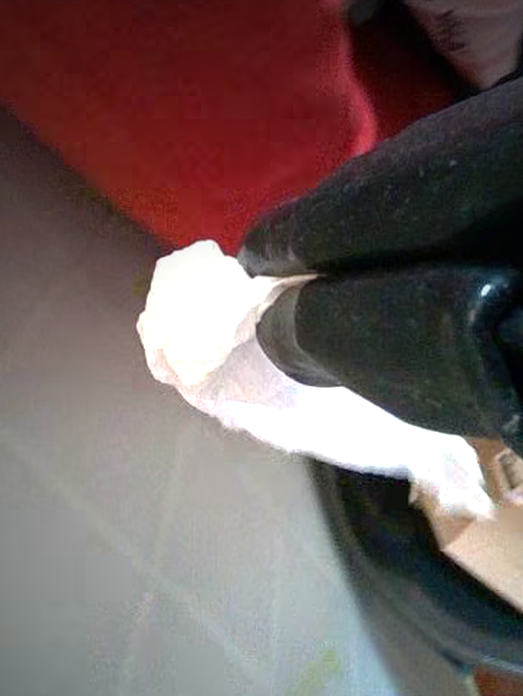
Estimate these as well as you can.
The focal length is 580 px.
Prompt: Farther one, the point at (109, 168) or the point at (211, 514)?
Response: The point at (211, 514).

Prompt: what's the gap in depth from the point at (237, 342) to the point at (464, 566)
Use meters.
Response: About 0.394 m.

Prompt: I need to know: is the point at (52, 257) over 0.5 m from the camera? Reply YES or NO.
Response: NO.

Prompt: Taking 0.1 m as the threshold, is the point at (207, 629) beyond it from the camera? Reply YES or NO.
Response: YES.

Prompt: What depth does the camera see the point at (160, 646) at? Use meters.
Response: About 0.240 m.

